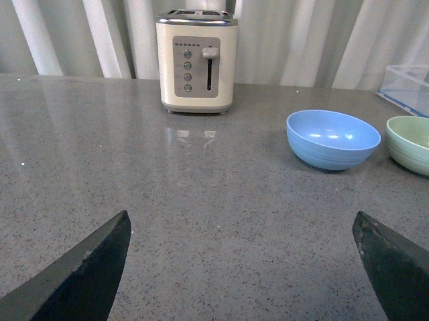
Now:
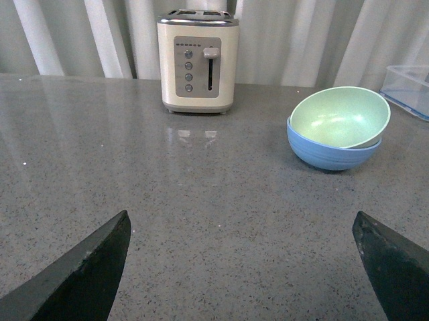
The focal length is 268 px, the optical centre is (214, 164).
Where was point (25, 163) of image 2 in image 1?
[23, 163]
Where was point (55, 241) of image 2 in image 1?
[53, 242]
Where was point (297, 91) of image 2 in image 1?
[297, 91]
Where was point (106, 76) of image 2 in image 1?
[105, 76]
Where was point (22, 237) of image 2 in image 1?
[20, 238]
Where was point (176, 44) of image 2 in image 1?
[175, 44]
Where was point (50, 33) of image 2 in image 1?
[49, 33]
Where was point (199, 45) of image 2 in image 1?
[198, 44]
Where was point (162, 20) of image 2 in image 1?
[161, 20]
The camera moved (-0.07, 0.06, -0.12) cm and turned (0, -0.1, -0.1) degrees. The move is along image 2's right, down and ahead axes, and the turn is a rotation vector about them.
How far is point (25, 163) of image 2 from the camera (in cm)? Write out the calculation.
Same point in image 1: (23, 163)
Lens distortion: small
Without the rotation = (23, 163) rotated by (0, 0.1, 0.1) degrees = (24, 163)
Shift in x = 24 - 25 = -1 px, too small to triangulate
Depth by eye ≈ 40.6 cm
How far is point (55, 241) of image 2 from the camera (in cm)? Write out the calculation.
Same point in image 1: (53, 242)
Lens distortion: small
Without the rotation = (53, 242) rotated by (0, 0.1, 0.1) degrees = (54, 242)
Shift in x = 54 - 55 = -1 px, too small to triangulate
Depth by eye ≈ 28.3 cm
